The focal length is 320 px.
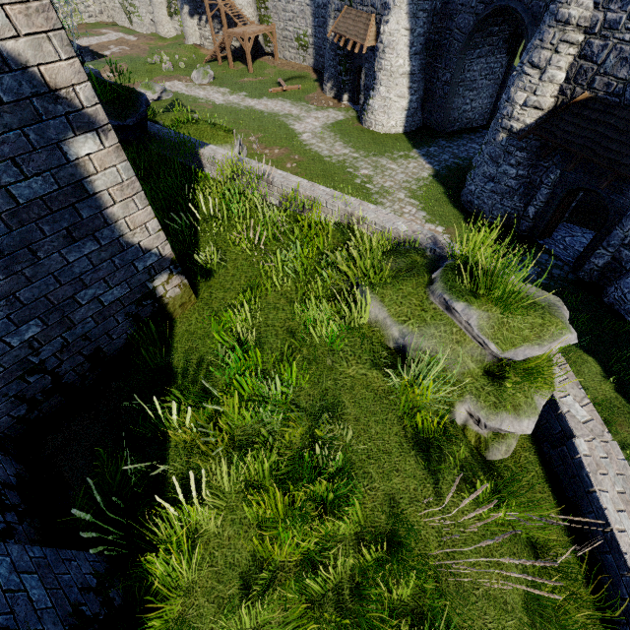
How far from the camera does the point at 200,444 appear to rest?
12.1 feet

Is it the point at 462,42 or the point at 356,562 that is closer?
the point at 356,562

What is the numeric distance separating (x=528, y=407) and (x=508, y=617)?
2210mm

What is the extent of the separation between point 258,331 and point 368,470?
2.60 meters

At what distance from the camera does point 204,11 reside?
36.4 m

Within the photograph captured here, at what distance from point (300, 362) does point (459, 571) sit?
2.93m

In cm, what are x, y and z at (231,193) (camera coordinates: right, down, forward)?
(-211, -308, 799)

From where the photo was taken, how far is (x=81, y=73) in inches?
117

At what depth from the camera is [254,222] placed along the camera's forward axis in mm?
7055

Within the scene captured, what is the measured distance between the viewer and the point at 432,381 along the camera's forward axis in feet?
14.2

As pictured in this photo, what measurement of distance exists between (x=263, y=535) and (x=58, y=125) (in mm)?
4568

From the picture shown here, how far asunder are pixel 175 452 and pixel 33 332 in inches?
85.5

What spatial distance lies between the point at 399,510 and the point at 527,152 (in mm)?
15163

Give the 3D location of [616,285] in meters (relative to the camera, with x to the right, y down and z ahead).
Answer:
(10.61, -1.02, 11.08)

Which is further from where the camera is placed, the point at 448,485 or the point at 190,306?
the point at 190,306

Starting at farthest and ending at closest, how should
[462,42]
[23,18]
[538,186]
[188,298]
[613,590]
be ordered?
[462,42], [538,186], [188,298], [613,590], [23,18]

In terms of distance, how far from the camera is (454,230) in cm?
1471

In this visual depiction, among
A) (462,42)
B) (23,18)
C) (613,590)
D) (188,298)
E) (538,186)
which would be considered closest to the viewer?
(23,18)

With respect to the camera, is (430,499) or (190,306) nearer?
(430,499)

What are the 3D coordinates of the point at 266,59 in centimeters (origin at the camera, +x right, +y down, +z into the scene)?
(-533, -2793, 3444)

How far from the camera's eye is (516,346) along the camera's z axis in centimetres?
405

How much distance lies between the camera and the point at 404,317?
4.65m

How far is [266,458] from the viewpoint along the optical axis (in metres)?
3.66
